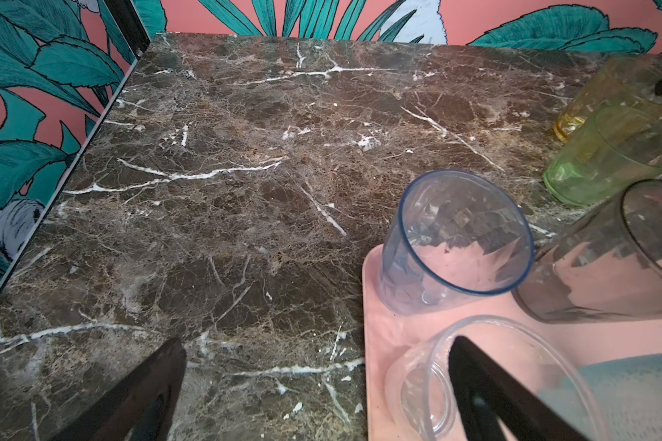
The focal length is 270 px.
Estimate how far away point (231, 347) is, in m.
0.266
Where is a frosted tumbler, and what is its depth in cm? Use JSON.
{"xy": [622, 267], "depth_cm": 18.0}
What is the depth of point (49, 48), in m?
0.385
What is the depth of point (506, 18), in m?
0.490
